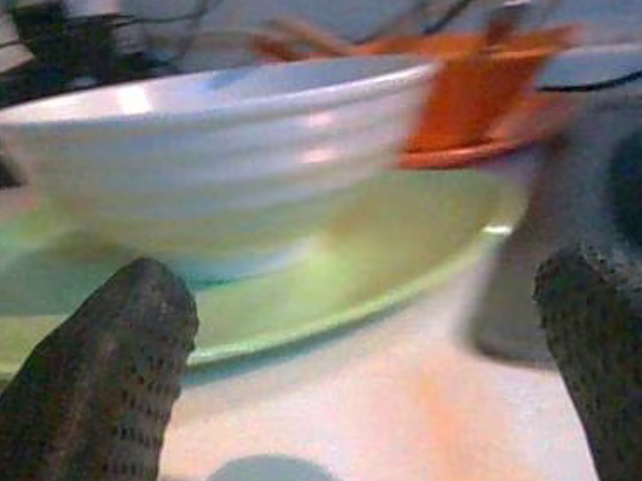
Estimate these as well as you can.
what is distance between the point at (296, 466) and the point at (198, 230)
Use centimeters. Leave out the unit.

8.5

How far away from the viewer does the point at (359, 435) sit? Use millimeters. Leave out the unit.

162

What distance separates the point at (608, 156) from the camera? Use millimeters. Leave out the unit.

396

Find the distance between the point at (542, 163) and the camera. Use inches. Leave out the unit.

15.4

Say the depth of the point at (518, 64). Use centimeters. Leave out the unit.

38.7

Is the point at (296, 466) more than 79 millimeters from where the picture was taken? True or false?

true

